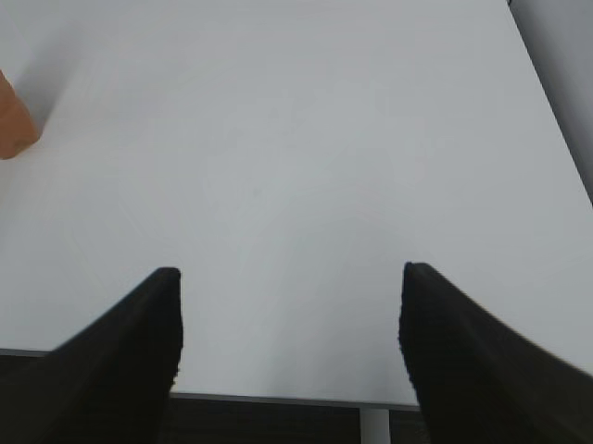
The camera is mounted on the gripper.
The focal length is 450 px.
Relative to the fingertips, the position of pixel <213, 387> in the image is lower.
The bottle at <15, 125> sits 0.377 m from the gripper's fingertips.
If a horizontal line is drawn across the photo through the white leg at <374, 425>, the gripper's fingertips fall above it.
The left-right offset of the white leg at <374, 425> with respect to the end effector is 0.063 m right.
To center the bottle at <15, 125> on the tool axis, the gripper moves 0.234 m left and 0.027 m down.
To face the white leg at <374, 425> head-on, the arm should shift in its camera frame down.
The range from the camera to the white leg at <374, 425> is 0.348 m.
